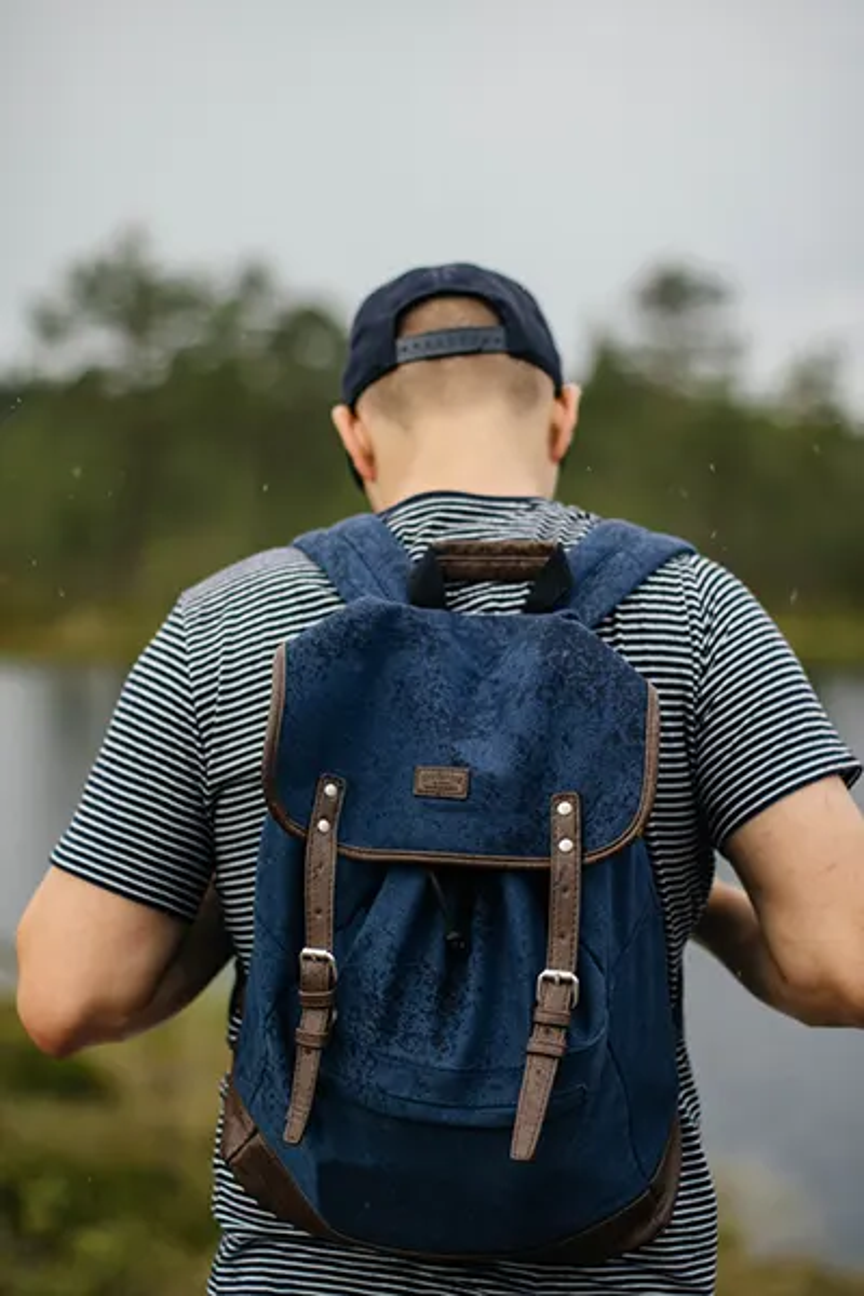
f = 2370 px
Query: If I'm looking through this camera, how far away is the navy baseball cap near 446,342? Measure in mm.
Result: 1745 millimeters
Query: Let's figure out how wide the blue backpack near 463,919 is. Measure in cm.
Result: 25.6 centimeters
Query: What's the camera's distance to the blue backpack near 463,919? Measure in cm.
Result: 149.8 centimeters
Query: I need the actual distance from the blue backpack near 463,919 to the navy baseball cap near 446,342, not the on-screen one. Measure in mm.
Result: 467 millimeters
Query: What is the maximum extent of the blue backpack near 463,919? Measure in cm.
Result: 45.4 centimeters
